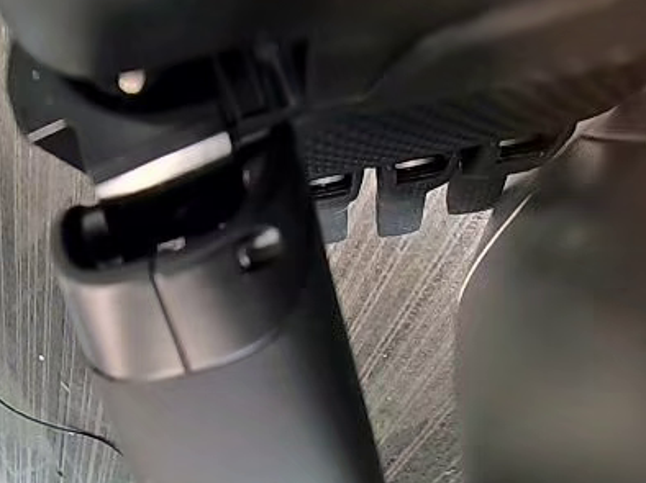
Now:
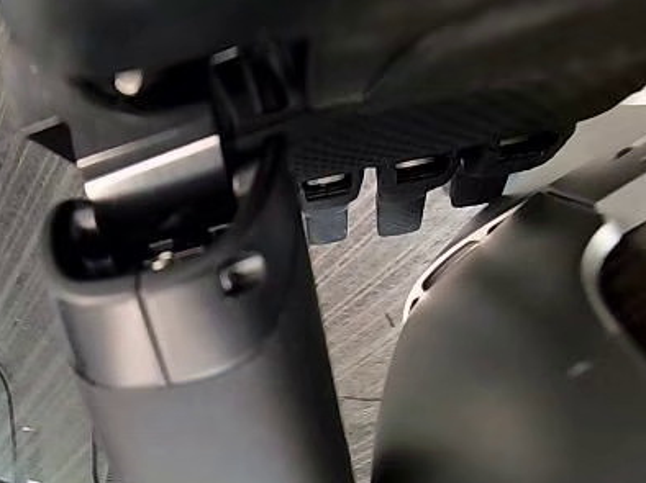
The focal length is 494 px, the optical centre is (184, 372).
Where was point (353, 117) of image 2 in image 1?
on the gripper
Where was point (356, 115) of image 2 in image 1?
on the gripper
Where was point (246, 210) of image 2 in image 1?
on the gripper
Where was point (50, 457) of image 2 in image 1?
out of view
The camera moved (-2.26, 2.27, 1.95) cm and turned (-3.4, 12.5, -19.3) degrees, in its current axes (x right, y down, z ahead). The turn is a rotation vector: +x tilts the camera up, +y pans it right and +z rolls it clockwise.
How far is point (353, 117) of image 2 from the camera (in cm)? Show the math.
Same point in image 1: it moves with the camera, so can't triangulate
Depth ≈ 5.5 cm
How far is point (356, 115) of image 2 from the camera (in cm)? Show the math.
Same point in image 1: it moves with the camera, so can't triangulate
Depth ≈ 5.5 cm
